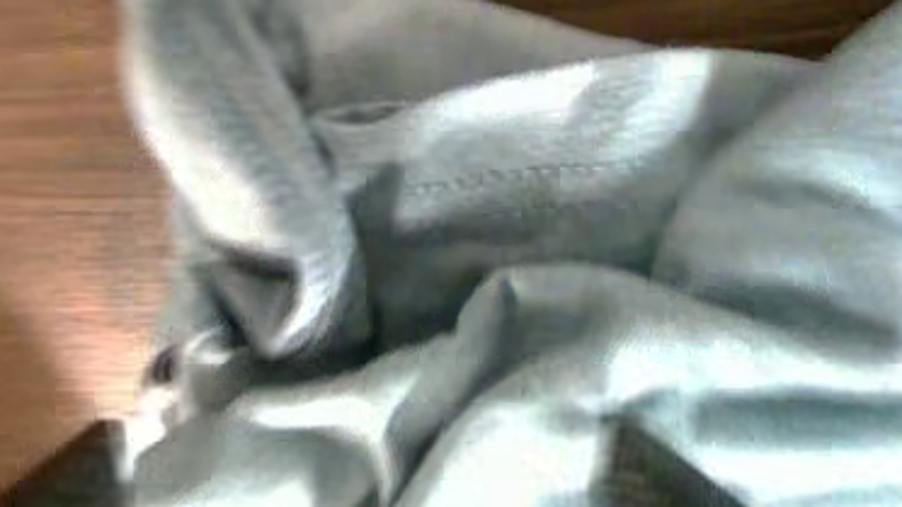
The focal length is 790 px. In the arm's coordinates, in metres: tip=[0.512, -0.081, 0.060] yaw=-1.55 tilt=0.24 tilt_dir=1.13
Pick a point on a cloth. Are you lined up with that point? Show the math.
Cloth: at (546, 236)
Spot straight below the gripper: (386, 384)
Gap right in the image ≈ 0.020 m
Gap up in the image ≈ 0.018 m
Image right, in the arm's axes = (cos(yaw), sin(yaw)) = (cos(-1.55), sin(-1.55)) = (0.021, -1.000)
Image up, in the arm's axes = (-sin(yaw), cos(yaw)) = (1.000, 0.021)
Move = gap right × image right + gap up × image up = 0.020 × (0.021, -1.000) + 0.018 × (1.000, 0.021) = (0.018, -0.020) m
New position = tip + move = (0.512, -0.081) + (0.018, -0.020) = (0.530, -0.101) m
Distance to move = √(0.018² + (-0.020)²) = 0.027 m
Lined up (within 0.02 m)? 0.027 ≥ 0.02, so no
